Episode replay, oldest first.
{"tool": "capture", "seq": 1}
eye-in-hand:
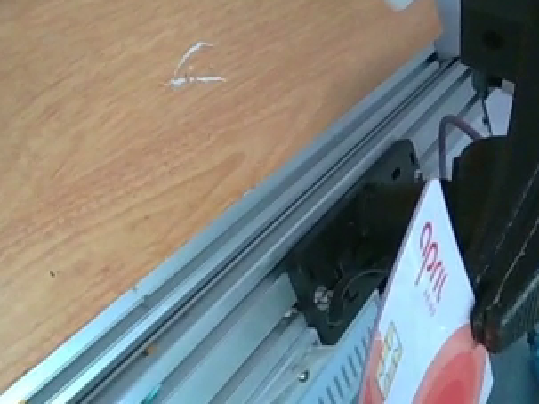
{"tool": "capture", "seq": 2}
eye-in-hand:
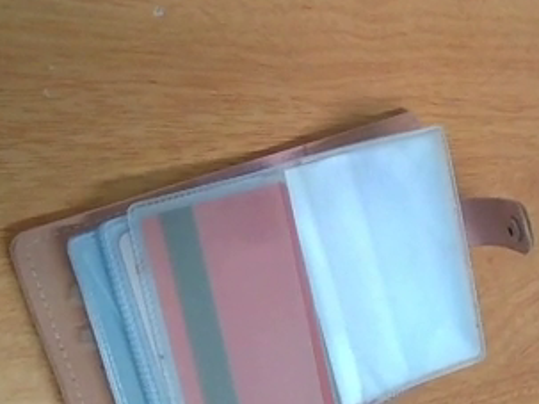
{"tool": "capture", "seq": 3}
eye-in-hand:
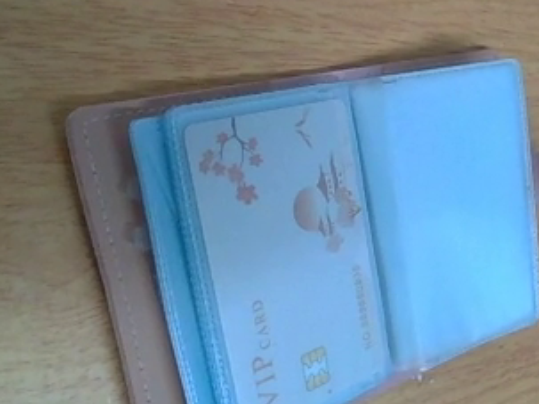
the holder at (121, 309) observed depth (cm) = 17.6
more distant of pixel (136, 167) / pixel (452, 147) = pixel (452, 147)
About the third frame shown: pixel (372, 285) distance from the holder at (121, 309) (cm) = 7.6
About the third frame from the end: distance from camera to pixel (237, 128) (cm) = 40.3
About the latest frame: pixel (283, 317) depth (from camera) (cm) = 19.3
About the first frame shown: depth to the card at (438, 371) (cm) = 11.6
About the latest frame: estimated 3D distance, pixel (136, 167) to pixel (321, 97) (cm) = 5.8
